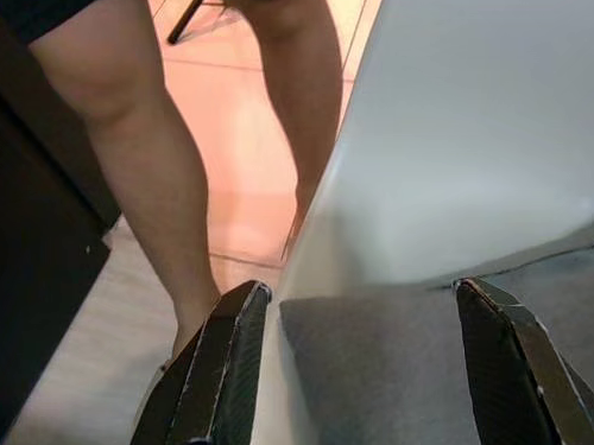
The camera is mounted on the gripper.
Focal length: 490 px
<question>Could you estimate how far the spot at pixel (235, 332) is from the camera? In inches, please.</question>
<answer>3.3 inches from the camera.</answer>
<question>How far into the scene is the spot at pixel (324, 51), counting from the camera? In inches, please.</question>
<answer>Around 23.8 inches.</answer>
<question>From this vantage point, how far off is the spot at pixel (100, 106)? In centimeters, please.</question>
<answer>Close to 48.7 centimeters.</answer>
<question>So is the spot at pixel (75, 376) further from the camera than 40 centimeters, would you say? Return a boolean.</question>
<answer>True</answer>
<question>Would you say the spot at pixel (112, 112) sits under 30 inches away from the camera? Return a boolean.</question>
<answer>True</answer>
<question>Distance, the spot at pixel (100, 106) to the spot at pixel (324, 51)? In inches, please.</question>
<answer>Straight line: 10.7 inches.</answer>
